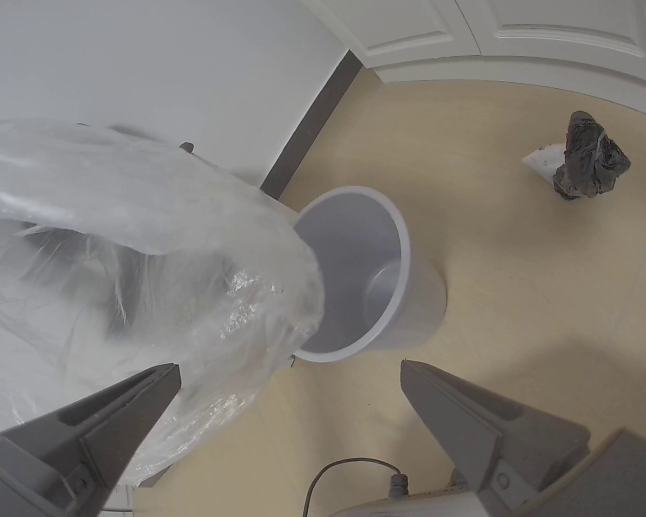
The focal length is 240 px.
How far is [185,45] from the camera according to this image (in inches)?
19.91

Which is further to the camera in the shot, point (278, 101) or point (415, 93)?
point (278, 101)

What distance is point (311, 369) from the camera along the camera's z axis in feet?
1.835

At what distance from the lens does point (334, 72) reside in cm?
81.2

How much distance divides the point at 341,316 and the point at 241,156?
67.8 cm

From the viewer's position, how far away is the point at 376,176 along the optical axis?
2.051 ft

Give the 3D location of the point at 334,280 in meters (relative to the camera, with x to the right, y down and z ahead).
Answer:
(0.022, 0.041, 0.455)

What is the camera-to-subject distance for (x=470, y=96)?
47.8 cm

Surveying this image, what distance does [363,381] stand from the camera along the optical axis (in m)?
0.463

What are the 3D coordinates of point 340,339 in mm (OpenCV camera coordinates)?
(30, 131, 384)

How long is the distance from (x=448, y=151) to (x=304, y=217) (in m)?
0.389

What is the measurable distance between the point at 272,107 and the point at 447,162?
0.634m

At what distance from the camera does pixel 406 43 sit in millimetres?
472

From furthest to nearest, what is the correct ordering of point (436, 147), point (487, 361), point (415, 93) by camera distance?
point (415, 93) → point (436, 147) → point (487, 361)

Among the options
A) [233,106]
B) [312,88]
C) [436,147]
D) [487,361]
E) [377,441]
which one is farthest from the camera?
[312,88]

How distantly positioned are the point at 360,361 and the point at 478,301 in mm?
257

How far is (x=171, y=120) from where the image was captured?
60.4cm

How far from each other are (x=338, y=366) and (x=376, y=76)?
97.2 cm

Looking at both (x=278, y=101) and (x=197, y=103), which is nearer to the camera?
(x=197, y=103)

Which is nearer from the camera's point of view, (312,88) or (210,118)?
(210,118)

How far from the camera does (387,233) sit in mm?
393

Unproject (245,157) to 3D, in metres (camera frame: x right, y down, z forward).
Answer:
(-0.280, -0.374, 0.804)

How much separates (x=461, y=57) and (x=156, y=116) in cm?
88.4
